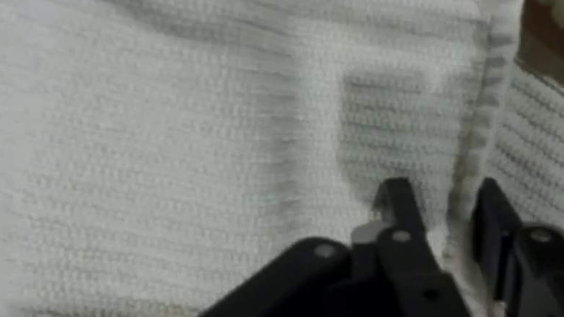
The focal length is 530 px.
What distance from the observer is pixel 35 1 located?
0.507 ft

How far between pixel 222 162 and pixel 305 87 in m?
0.033

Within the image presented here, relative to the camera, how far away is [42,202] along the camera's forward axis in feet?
0.516

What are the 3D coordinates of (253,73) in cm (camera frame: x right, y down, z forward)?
(-0.8, -2.5, 15.7)

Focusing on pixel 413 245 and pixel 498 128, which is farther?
pixel 498 128

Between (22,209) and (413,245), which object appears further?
(22,209)

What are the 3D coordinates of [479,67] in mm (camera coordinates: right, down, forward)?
(59, -27, 155)

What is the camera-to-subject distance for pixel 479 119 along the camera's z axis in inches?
6.16

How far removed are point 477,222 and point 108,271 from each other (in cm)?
10.9

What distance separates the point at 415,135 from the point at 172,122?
0.235ft

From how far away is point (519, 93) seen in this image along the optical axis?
158 mm

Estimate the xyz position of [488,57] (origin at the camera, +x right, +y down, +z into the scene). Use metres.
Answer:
(0.062, -0.030, 0.154)

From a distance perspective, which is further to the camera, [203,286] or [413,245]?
[203,286]

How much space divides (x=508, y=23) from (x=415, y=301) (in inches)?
3.74

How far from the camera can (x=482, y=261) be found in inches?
6.08

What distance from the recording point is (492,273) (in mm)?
141

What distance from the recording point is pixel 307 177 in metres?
0.163

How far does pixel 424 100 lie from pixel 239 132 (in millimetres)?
56

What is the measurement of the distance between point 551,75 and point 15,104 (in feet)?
0.512

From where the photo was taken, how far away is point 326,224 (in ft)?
0.540

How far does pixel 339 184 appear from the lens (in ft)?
0.538
